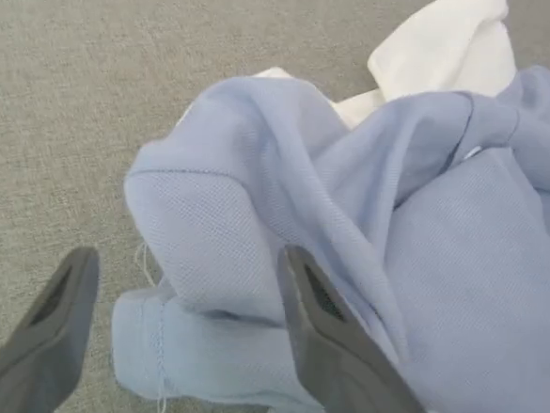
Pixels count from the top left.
Relative to the camera, pixel (109, 365) sits at a depth of 15.9 centimetres.
The distance from the camera to pixel (485, 341) is 16.7 centimetres.
Checking pixel (457, 361) against pixel (204, 7), the farther from the camera turns out to be pixel (204, 7).
Of the pair pixel (237, 127) and pixel (223, 309), the one farther out is pixel (237, 127).
The camera depth at pixel (345, 351) is 7.8 centimetres.
The direct distance between pixel (109, 365) and pixel (345, 351) works out to 11.1 centimetres.
